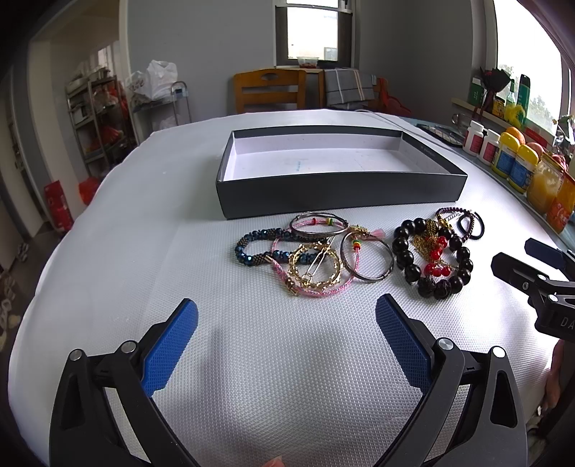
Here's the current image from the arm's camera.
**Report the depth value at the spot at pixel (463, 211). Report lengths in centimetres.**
20.9 cm.

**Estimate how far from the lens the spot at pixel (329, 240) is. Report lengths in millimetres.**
183 mm.

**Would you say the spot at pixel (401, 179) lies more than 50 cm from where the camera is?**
No.

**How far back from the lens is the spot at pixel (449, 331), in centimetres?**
11.4 cm.

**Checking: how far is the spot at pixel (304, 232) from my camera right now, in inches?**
7.1 in.

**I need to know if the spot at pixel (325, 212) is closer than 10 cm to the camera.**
No.

